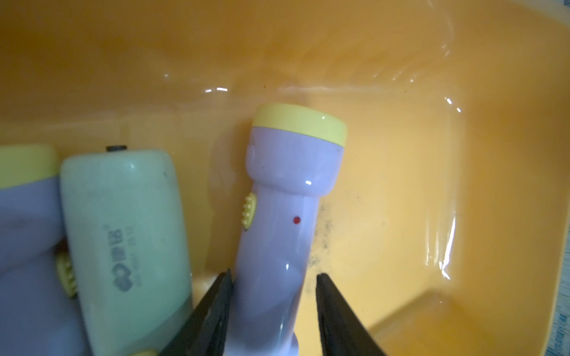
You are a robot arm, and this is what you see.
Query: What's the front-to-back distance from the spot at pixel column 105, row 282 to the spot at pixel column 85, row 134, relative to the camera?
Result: about 0.022 meters
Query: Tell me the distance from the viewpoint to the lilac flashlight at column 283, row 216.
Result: about 0.087 meters
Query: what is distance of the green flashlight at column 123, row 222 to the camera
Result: about 0.063 meters
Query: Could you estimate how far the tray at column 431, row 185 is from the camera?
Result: about 0.183 meters
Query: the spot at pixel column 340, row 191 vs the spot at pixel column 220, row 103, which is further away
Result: the spot at pixel column 340, row 191
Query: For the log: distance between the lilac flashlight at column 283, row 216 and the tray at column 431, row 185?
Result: about 0.170 meters
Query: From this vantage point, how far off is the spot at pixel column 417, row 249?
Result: about 0.188 meters
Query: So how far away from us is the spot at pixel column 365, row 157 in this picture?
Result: about 0.147 meters
